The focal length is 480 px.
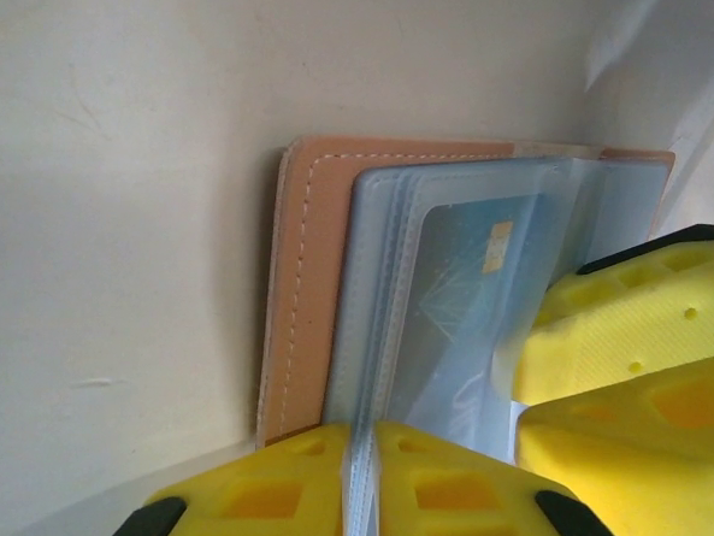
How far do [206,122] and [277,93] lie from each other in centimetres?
1.1

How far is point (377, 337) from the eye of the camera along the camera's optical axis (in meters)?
0.088

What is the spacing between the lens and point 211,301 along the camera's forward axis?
7.1 cm

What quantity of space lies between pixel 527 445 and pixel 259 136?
7.2 cm

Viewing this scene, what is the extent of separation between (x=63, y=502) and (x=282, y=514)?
31 millimetres

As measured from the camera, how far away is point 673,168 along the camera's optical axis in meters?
0.184

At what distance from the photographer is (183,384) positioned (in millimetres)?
72

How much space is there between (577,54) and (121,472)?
0.420ft

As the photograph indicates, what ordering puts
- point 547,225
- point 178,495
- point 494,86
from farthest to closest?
point 547,225 > point 494,86 > point 178,495

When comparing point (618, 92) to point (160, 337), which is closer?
point (160, 337)

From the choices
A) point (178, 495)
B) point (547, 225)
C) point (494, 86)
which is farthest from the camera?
point (547, 225)

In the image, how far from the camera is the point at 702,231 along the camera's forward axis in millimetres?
123

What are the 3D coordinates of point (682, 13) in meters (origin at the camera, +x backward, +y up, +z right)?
(-0.143, 0.077, 0.099)

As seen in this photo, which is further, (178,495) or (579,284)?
(579,284)

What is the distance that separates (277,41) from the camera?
0.208 feet

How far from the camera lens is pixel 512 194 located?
10.2 centimetres

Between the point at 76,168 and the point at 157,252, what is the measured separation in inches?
0.56

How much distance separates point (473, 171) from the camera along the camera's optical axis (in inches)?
3.56

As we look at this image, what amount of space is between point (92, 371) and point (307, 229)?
1.38 inches

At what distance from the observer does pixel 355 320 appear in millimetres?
82

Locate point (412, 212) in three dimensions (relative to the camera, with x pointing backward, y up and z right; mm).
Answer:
(-82, 10, 10)

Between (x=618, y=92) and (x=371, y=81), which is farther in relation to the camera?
(x=618, y=92)

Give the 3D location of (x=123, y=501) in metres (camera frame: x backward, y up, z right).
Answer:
(-0.072, -0.036, -0.036)
